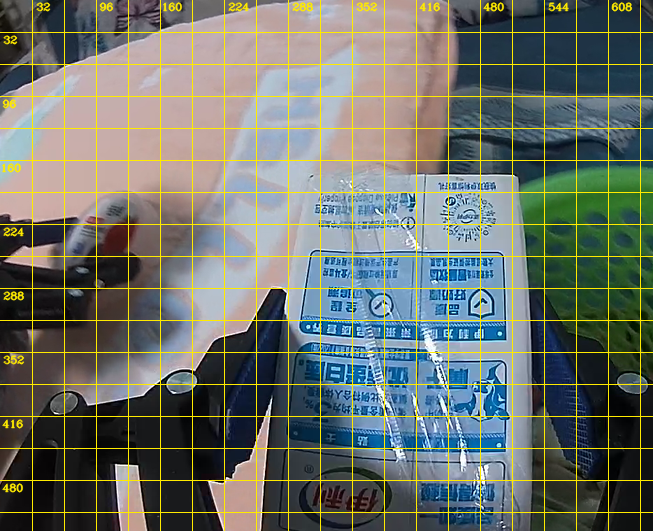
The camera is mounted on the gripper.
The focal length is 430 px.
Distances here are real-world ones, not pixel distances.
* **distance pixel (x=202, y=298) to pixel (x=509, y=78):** 74.3 cm
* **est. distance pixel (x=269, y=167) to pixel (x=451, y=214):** 20.7 cm
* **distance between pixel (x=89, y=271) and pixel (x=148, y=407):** 18.6 cm
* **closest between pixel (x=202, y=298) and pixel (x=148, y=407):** pixel (x=148, y=407)
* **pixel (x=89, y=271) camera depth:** 22.7 cm
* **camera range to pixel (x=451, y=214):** 11.1 cm
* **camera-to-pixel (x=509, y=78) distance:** 72.7 cm
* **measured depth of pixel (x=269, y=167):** 29.7 cm
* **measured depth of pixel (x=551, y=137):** 59.5 cm
